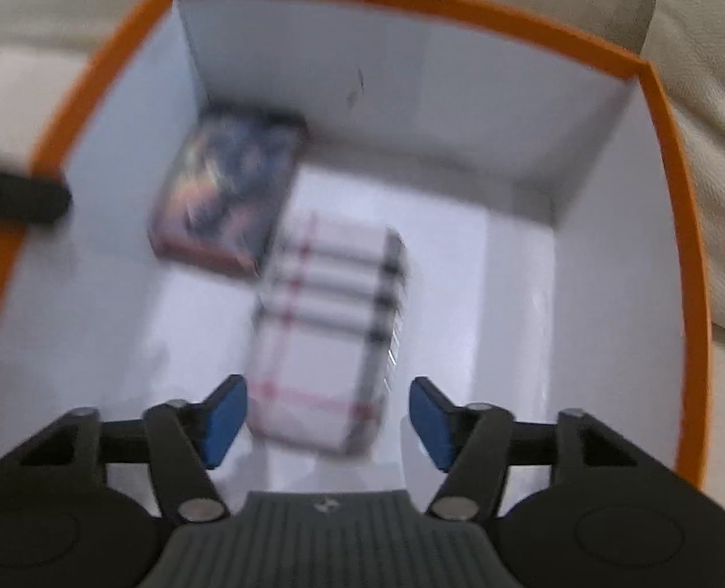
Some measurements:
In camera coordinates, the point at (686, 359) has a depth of 9.3 centimetres.
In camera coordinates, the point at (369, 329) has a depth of 17.0 centimetres.
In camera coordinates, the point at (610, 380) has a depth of 13.3 centimetres.
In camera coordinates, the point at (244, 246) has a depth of 17.6 centimetres.
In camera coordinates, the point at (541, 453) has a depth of 8.0 centimetres.
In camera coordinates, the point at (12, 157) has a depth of 21.0 centimetres.
